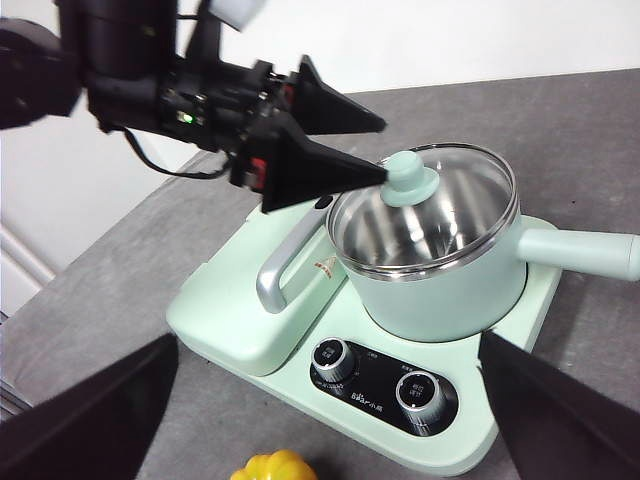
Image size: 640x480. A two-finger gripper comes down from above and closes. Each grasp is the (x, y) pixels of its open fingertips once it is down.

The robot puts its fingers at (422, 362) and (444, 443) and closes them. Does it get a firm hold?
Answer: No

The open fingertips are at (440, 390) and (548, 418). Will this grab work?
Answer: No

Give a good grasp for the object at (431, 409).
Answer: [[379, 407], [471, 391]]

